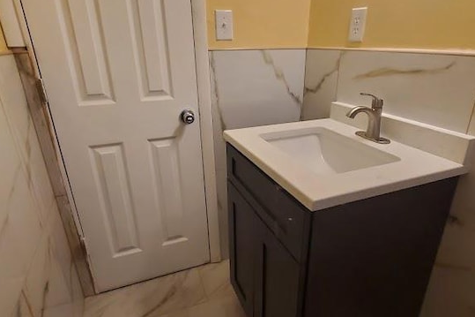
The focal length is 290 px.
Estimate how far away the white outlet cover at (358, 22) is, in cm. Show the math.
Opposite edges: (360, 7), (355, 42)
Actual size ≈ 14.3 cm
Apparent size = sqrt((360 - 355)^2 + (42 - 7)^2) = 35 px
Depth = focal length * actual size / apparent size = 290 * 14.3 / 35 = 118.5 cm
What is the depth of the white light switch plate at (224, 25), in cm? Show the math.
Opposite edges: (223, 9), (224, 41)
Actual size ≈ 14.0 cm
Apparent size = sqrt((224 - 223)^2 + (41 - 9)^2) = 32 px
Depth = focal length * actual size / apparent size = 290 * 14.0 / 32 = 126.9 cm
